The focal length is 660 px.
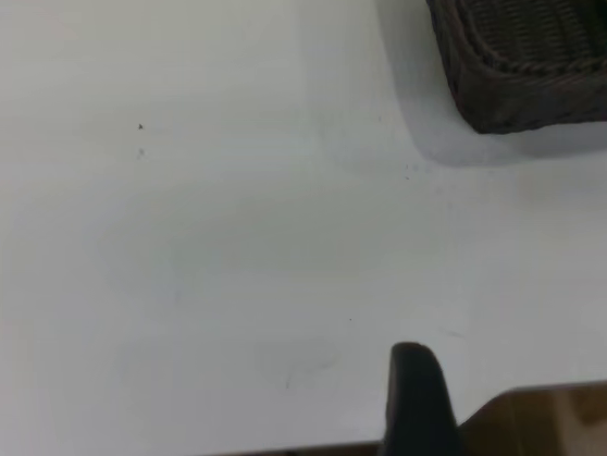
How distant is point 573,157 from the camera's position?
0.493 m

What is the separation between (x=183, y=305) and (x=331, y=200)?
0.126 meters

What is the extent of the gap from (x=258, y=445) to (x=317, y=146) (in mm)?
214

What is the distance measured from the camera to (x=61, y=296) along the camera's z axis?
440mm

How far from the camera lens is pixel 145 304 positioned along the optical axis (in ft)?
1.443

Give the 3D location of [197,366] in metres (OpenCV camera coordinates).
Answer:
(-0.068, 0.089, 0.425)

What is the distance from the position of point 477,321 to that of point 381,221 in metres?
0.093

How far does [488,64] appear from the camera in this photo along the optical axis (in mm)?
397

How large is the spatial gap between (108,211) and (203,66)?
0.136 m

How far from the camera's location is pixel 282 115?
19.64 inches

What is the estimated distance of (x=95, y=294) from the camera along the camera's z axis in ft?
1.448

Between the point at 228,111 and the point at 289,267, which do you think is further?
the point at 228,111

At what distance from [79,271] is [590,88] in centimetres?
34.3

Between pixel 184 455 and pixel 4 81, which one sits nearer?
pixel 184 455

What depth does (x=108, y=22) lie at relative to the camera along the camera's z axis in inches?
20.66

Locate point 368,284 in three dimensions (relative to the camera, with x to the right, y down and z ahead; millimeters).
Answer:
(44, 38, 450)

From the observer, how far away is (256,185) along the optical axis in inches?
18.74

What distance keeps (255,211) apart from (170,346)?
110 mm

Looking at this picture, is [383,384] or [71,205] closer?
[383,384]

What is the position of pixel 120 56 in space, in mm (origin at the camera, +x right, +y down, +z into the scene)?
(-140, -131, 513)

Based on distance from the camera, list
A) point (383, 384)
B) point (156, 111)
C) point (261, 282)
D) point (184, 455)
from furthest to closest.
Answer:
point (156, 111) → point (261, 282) → point (184, 455) → point (383, 384)

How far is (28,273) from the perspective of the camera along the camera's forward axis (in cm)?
44.5

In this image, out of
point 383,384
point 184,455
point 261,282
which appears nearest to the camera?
point 383,384
